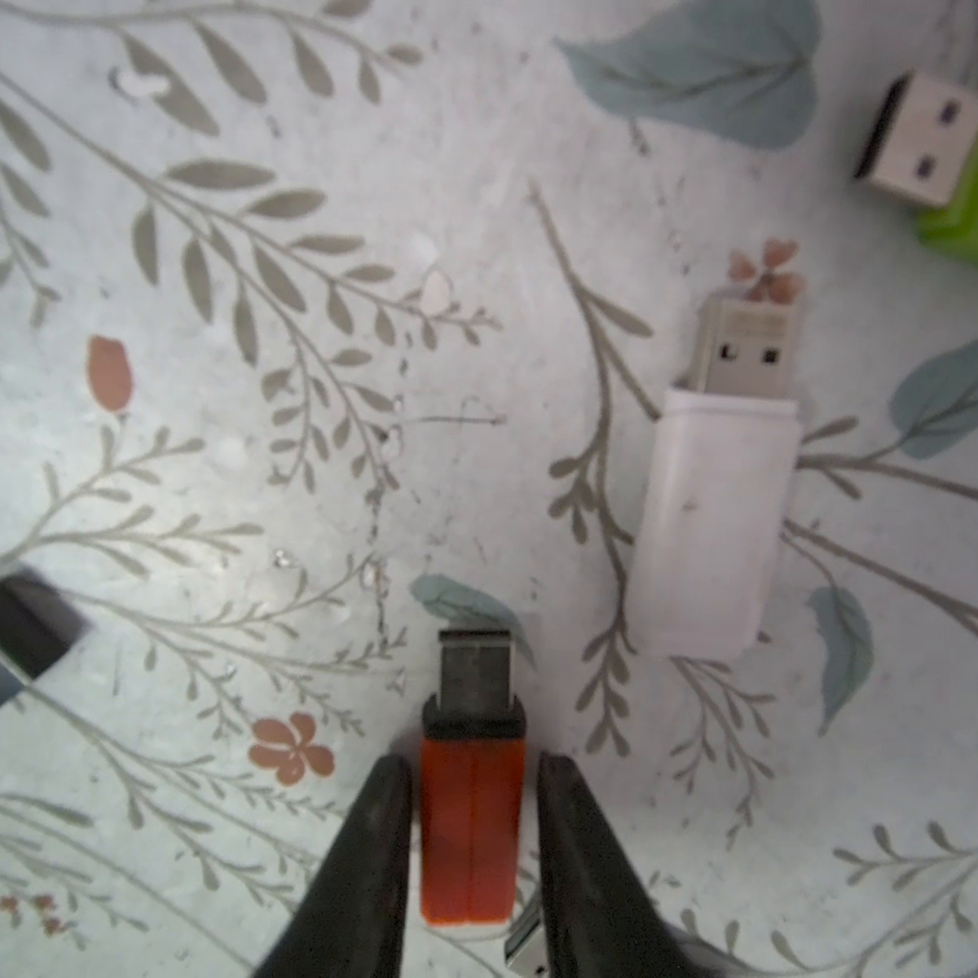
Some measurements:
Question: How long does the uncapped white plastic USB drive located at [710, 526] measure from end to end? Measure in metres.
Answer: approximately 0.049 metres

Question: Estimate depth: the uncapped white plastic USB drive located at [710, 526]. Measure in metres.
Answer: approximately 0.079 metres

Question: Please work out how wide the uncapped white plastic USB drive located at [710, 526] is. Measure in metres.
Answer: approximately 0.020 metres

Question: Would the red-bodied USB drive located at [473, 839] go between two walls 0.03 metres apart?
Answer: yes

